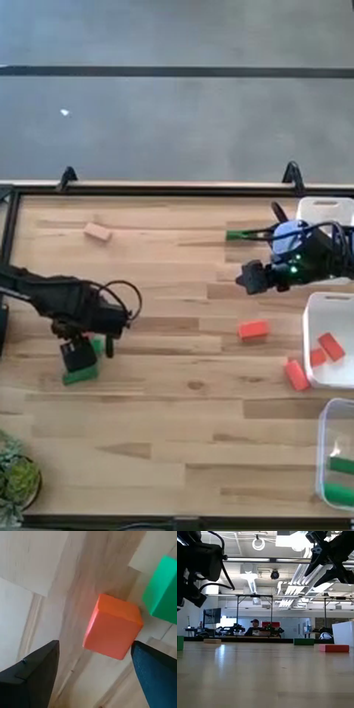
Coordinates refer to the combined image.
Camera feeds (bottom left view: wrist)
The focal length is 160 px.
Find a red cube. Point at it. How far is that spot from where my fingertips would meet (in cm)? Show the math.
Where the fingertips would meet: at (98, 648), depth ≈ 11.0 cm
Red cube: at (113, 626), depth ≈ 9.8 cm
Forward = object depth - fingertip depth = 9.8 - 11.0 = -1.2 cm
Right of the fingertips ≈ 0.8 cm
Down from the fingertips ≈ -1.6 cm
Total distance = √(forward² + right² + down²) = √((-1.2)² + 0.8² + (-1.6)²) = 2.2 cm
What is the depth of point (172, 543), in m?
0.098
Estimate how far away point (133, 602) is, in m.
0.119
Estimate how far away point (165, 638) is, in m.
0.129
